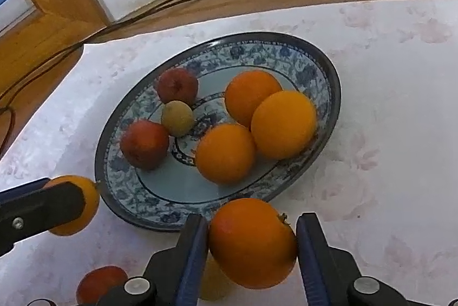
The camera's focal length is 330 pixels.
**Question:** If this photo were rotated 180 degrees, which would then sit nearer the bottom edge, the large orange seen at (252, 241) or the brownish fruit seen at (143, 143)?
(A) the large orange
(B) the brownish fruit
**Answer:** (B) the brownish fruit

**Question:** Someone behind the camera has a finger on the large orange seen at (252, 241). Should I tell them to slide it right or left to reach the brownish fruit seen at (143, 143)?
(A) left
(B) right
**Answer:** (A) left

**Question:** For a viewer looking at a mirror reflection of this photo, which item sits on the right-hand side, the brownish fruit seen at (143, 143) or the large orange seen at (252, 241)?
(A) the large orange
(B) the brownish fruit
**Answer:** (B) the brownish fruit

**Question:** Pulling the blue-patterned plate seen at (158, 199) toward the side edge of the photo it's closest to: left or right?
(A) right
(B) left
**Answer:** (B) left

